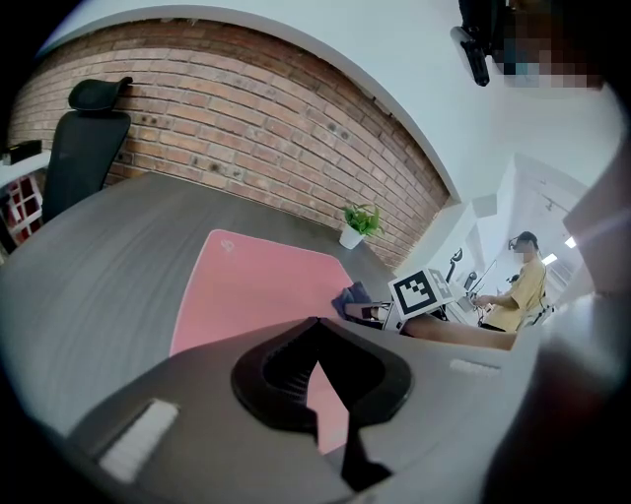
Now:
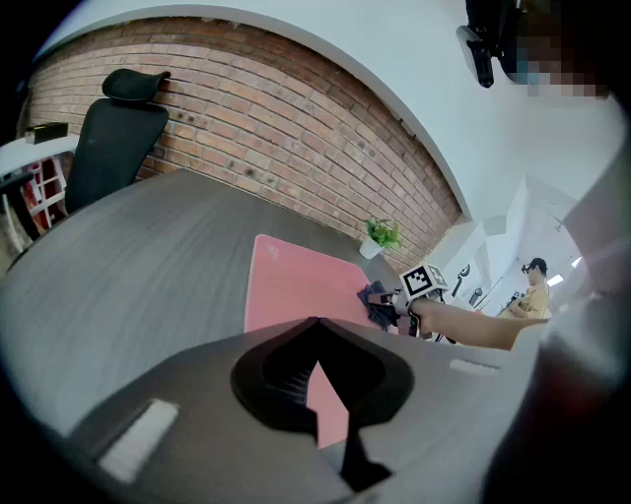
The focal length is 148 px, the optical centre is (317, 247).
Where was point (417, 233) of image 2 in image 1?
[403, 219]
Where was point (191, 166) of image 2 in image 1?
[157, 168]
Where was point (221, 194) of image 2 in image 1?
[183, 193]
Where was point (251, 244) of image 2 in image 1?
[203, 240]
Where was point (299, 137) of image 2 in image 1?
[262, 124]
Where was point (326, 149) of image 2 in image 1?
[293, 134]
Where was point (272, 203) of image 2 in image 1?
[241, 197]
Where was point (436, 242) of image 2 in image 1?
[424, 227]
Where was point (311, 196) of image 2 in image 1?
[281, 186]
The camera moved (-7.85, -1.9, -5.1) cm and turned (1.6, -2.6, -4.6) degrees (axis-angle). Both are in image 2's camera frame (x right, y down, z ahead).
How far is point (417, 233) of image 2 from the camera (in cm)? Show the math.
Match in image 1: (403, 219)
Lens distortion: too large to triangulate
Estimated depth: about 100.8 cm
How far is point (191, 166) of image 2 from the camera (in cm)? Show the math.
Match in image 1: (157, 168)
Lens distortion: too large to triangulate
Estimated depth: about 48.9 cm
